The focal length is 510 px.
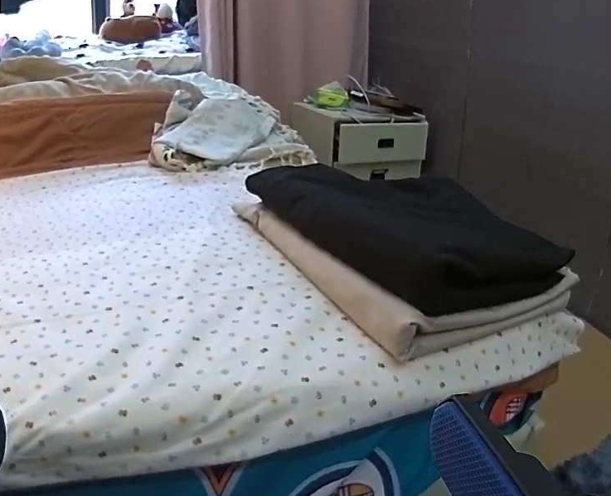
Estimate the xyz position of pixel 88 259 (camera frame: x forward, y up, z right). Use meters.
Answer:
(0.677, -0.016, -0.305)

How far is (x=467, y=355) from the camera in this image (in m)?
0.55

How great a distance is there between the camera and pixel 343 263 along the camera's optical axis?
2.030ft

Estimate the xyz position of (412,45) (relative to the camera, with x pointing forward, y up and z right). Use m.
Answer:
(2.072, 0.866, 0.488)

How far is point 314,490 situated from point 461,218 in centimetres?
40.4

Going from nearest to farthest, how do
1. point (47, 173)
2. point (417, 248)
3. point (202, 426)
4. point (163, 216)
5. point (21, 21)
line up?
point (202, 426) < point (417, 248) < point (163, 216) < point (47, 173) < point (21, 21)

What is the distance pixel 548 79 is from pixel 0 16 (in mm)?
2573

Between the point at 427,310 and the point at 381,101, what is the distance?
1592 mm

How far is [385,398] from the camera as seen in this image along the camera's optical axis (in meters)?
0.49

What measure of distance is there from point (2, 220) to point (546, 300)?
0.91 metres

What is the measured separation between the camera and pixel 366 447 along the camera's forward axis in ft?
1.71

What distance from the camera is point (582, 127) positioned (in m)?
1.38

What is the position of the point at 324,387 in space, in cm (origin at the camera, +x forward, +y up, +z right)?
(47.9, -13.3, 2.1)

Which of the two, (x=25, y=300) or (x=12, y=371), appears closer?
(x=12, y=371)

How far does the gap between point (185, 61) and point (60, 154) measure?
1060 mm

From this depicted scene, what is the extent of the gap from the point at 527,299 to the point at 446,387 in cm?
17.3

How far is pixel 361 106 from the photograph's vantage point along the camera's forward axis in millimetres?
2057

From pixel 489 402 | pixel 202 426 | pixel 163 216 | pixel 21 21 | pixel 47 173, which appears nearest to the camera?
pixel 202 426

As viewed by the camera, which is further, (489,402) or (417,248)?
(489,402)

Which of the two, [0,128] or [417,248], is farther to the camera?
[0,128]

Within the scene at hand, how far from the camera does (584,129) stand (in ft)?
4.50

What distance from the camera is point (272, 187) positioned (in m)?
0.75

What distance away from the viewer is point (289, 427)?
0.46 m
